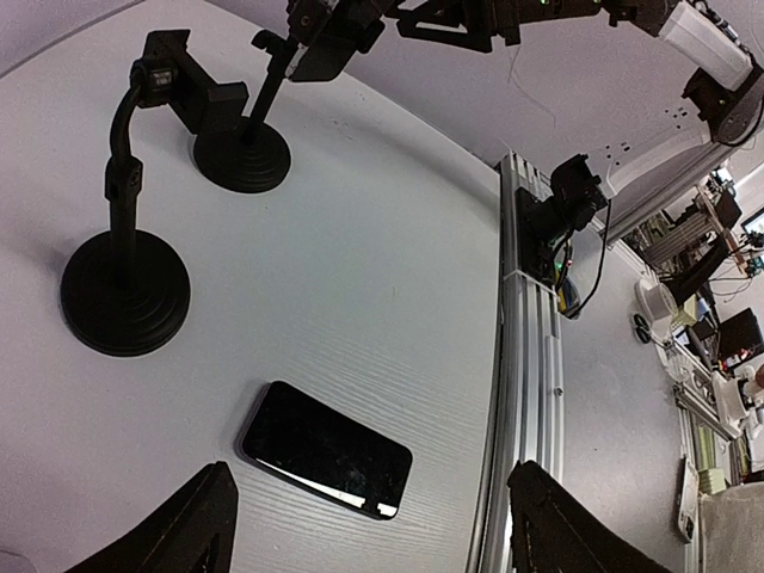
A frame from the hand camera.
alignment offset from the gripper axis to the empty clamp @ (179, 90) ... left by 92 millimeters, then up by 99 millimeters
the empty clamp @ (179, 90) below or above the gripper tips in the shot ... above
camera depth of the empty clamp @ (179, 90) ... 167 millimeters
